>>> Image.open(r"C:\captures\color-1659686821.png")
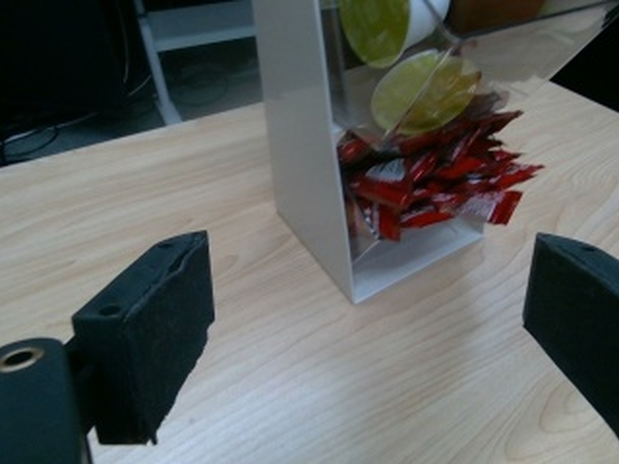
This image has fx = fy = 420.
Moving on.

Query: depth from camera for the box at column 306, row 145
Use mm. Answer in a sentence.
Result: The camera sees the box at column 306, row 145 at a depth of 277 mm.
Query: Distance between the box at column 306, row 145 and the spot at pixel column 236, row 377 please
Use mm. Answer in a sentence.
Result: A string stretched from the box at column 306, row 145 to the spot at pixel column 236, row 377 would measure 157 mm.
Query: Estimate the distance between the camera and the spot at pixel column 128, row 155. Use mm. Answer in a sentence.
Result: The spot at pixel column 128, row 155 lies at roughly 458 mm from the camera.
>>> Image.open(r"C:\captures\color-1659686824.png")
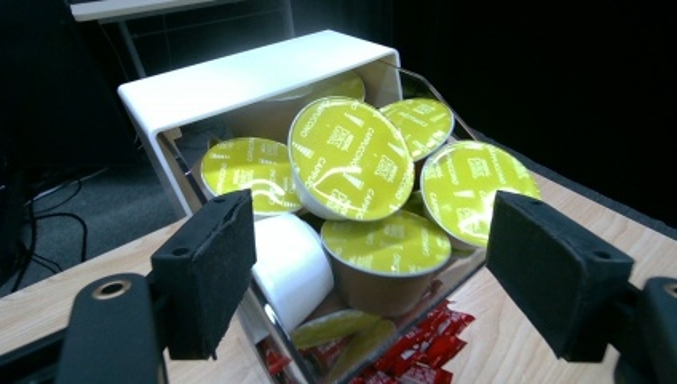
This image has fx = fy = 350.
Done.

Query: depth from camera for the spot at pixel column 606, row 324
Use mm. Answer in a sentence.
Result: The camera is separated from the spot at pixel column 606, row 324 by 67 mm.
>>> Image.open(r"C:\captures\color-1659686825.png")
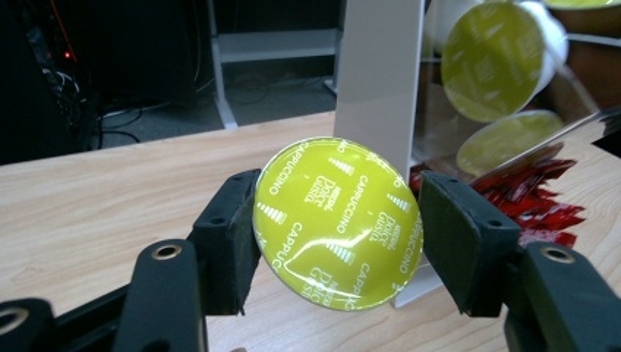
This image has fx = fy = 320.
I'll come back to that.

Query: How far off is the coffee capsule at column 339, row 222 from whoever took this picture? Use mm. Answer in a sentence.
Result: The coffee capsule at column 339, row 222 appears at a camera distance of 78 mm.
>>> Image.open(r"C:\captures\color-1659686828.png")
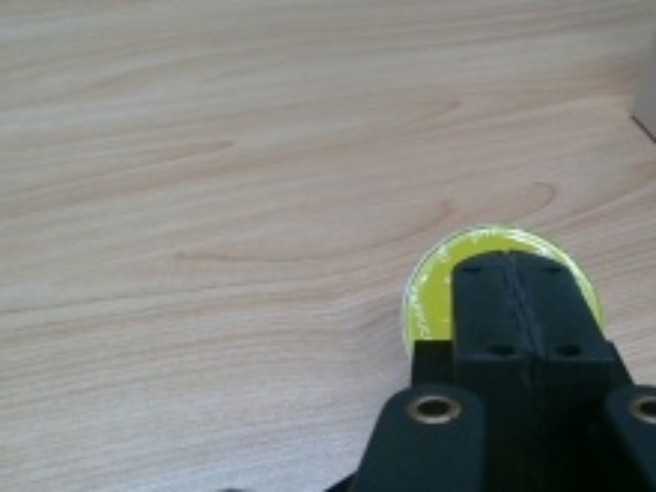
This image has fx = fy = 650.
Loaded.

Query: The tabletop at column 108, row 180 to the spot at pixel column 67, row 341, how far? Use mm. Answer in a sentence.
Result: The direct distance between the tabletop at column 108, row 180 and the spot at pixel column 67, row 341 works out to 74 mm.
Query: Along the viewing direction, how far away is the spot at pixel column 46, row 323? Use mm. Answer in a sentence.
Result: The spot at pixel column 46, row 323 lies at roughly 218 mm from the camera.
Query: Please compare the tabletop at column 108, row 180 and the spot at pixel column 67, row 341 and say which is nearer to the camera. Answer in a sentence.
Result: Of the tabletop at column 108, row 180 and the spot at pixel column 67, row 341, the camera is closer to the spot at pixel column 67, row 341.
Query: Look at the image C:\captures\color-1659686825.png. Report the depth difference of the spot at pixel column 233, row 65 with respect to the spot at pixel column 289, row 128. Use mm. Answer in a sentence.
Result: The front-to-back separation from the spot at pixel column 289, row 128 back to the spot at pixel column 233, row 65 is 1657 mm.
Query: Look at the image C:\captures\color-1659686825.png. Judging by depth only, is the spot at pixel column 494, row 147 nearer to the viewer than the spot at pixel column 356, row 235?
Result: No.
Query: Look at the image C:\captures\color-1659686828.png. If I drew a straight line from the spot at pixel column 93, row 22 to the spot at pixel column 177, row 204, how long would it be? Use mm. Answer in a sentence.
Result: The segment joining the spot at pixel column 93, row 22 and the spot at pixel column 177, row 204 has a length of 146 mm.
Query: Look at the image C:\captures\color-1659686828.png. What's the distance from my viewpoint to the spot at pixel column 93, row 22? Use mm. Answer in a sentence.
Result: The spot at pixel column 93, row 22 lies at roughly 346 mm from the camera.
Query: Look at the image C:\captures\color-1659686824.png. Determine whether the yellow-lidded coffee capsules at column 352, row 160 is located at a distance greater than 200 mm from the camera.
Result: No.
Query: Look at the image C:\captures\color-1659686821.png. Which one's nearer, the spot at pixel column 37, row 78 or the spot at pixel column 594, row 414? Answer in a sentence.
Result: Weighing the spot at pixel column 37, row 78 against the spot at pixel column 594, row 414 for camera distance, the nearer is the spot at pixel column 594, row 414.
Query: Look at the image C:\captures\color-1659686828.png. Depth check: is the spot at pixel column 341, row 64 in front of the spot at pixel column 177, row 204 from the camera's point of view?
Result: No.
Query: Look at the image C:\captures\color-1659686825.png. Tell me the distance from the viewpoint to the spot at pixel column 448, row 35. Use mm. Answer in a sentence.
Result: From the look of it, the spot at pixel column 448, row 35 is 161 mm from the camera.
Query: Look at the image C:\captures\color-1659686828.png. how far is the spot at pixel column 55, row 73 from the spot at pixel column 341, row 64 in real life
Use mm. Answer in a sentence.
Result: As the crow flies, the spot at pixel column 341, row 64 to the spot at pixel column 55, row 73 is 127 mm.
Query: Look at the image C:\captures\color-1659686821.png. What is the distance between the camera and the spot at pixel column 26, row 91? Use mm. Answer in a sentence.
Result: Looking through the camera, the spot at pixel column 26, row 91 is about 1610 mm away.
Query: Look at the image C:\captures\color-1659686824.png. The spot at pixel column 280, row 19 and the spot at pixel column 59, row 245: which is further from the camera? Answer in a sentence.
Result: Between the spot at pixel column 59, row 245 and the spot at pixel column 280, row 19, the one that lies farther from the camera is the spot at pixel column 280, row 19.
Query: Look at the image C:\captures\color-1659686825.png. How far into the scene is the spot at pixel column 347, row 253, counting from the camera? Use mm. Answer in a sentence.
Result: The z-distance from the camera to the spot at pixel column 347, row 253 is 76 mm.
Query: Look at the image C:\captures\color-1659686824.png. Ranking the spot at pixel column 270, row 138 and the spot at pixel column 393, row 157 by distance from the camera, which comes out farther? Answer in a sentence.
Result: When the spot at pixel column 270, row 138 and the spot at pixel column 393, row 157 are compared by camera distance, the farther is the spot at pixel column 270, row 138.
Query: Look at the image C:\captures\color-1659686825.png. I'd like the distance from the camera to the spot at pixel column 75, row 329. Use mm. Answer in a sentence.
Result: The spot at pixel column 75, row 329 lies at roughly 59 mm from the camera.
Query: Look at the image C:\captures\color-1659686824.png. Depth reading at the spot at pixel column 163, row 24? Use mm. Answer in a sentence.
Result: Relative to the camera, the spot at pixel column 163, row 24 sits at a depth of 1546 mm.
